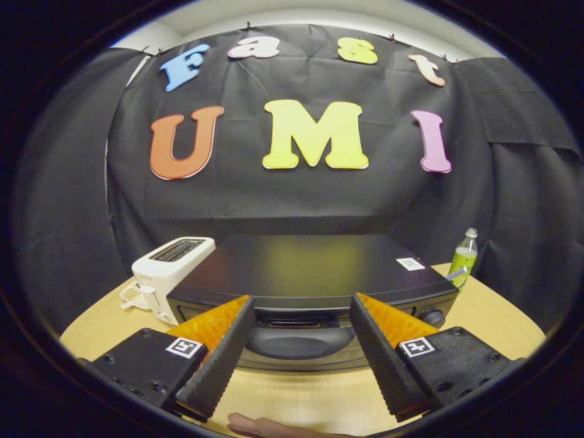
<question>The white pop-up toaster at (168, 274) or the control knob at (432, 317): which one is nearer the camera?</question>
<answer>control knob</answer>
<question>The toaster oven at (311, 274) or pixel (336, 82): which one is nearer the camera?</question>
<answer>toaster oven at (311, 274)</answer>
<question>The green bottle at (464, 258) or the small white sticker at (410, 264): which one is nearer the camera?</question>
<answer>small white sticker</answer>
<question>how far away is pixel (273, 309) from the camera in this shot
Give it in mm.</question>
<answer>159</answer>
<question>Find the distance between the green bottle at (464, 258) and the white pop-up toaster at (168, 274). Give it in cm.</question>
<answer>59.2</answer>
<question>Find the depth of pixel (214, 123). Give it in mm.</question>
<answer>597</answer>
